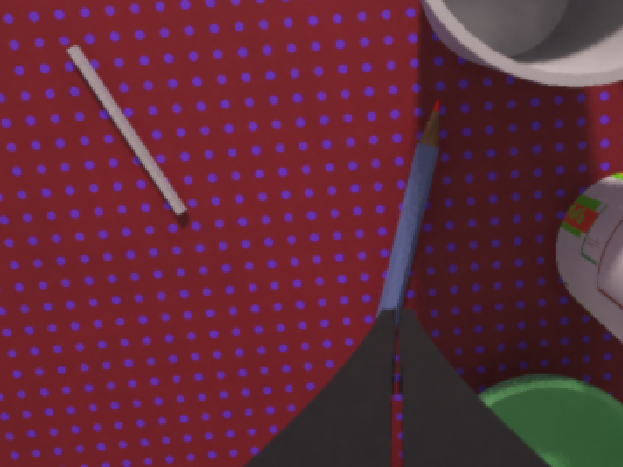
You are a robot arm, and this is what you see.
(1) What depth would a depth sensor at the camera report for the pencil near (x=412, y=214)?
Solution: 226 millimetres.
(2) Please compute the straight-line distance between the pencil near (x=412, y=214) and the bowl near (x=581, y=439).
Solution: 136 millimetres.
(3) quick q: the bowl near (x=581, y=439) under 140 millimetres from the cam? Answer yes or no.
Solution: No.
